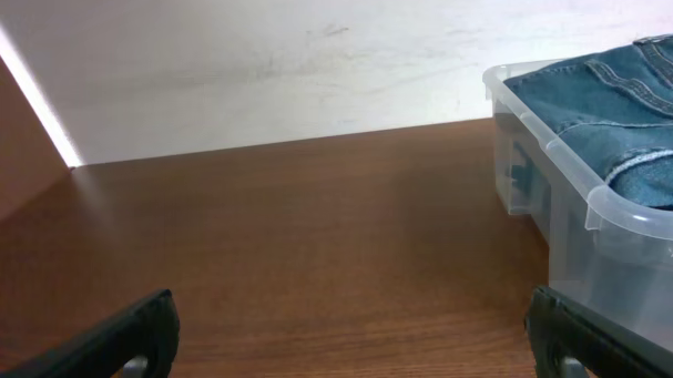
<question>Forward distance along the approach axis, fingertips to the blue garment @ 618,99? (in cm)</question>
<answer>roughly 21.2 cm</answer>
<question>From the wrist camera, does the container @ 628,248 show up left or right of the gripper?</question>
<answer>right</answer>
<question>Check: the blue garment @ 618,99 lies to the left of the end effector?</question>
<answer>no</answer>
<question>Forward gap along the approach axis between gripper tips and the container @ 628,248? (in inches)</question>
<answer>roughly 3.0 in</answer>
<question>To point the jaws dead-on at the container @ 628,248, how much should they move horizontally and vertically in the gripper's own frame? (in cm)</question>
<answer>right: 14.0 cm / down: 4.0 cm</answer>
